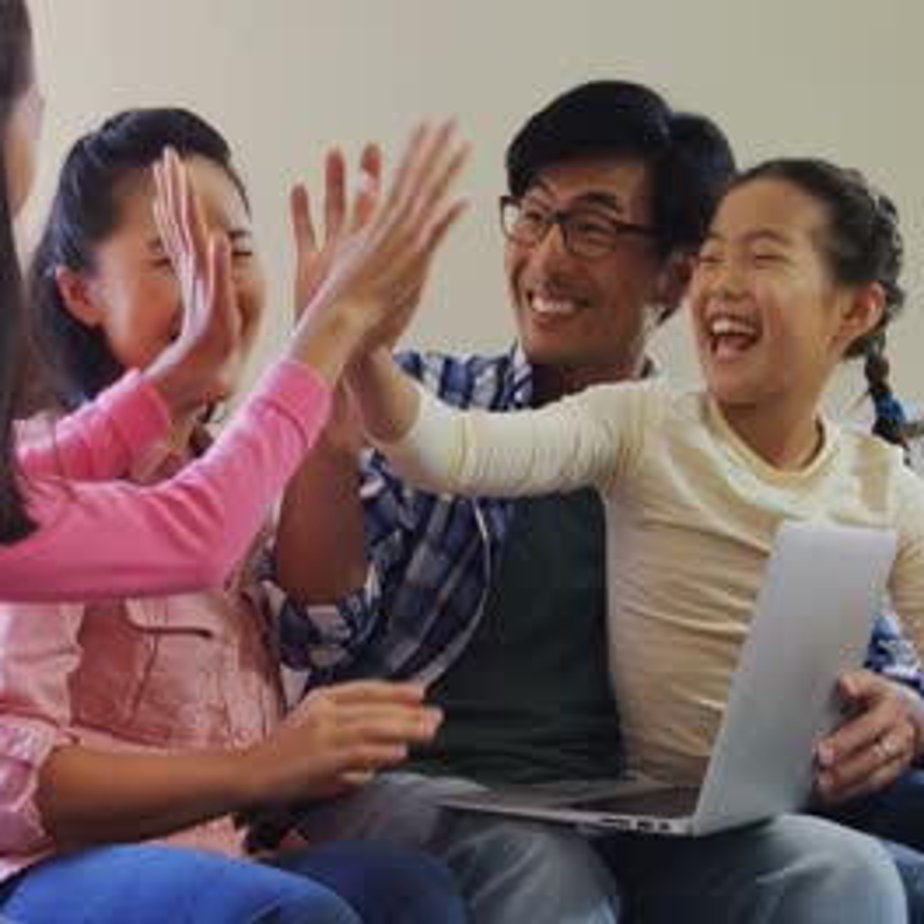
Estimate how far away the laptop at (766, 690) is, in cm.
118.8
